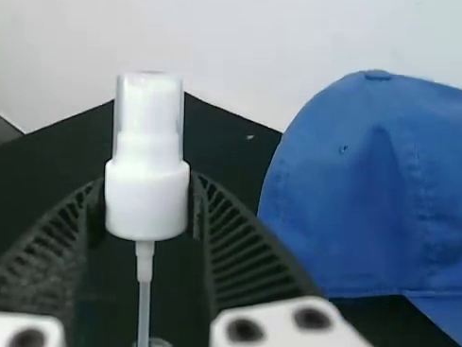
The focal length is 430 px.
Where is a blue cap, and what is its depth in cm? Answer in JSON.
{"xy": [376, 187], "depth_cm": 23.5}
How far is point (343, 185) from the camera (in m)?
0.238
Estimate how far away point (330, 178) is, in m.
0.241
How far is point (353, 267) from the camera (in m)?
0.239
